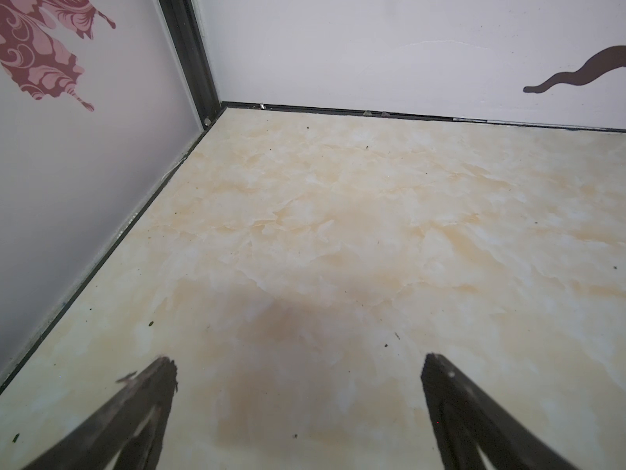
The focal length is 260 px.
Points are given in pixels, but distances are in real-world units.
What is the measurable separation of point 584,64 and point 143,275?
1.765ft

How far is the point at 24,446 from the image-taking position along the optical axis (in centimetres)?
15.5

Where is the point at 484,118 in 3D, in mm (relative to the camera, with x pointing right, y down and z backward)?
(243, -155, -385)

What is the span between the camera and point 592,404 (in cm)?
17.2

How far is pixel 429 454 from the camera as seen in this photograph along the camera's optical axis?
6.17 inches

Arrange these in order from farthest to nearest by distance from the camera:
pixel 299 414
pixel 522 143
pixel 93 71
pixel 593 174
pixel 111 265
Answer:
pixel 522 143, pixel 593 174, pixel 93 71, pixel 111 265, pixel 299 414

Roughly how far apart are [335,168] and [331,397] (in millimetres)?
218

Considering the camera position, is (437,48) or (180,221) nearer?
(180,221)

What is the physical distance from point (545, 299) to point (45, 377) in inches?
14.47

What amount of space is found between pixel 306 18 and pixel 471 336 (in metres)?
0.387

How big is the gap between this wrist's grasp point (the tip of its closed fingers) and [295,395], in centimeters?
9.2

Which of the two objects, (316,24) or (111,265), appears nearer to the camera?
(111,265)

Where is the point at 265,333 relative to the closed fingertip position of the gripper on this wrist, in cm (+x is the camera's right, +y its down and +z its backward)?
(-2.9, 2.1, -9.9)

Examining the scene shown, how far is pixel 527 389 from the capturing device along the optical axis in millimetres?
176

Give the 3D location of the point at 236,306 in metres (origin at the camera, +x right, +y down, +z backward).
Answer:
(-0.062, 0.053, -0.208)

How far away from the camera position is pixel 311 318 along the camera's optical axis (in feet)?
0.664

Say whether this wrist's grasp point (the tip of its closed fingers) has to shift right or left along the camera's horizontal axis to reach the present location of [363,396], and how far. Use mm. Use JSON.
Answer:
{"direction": "right", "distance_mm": 39}

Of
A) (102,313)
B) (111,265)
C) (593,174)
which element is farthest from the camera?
(593,174)

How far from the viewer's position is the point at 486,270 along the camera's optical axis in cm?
22.6

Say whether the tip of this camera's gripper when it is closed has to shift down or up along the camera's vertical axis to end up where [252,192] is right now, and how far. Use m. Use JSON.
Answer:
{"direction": "up", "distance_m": 0.092}

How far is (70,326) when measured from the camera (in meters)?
0.198

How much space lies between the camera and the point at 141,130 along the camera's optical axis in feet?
1.043

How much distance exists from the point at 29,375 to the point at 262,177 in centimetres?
24.6

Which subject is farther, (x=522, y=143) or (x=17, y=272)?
(x=522, y=143)

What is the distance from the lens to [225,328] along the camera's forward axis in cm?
19.8

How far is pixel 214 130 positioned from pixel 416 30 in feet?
0.963

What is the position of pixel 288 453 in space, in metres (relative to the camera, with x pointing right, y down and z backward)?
(-0.015, 0.118, -0.156)
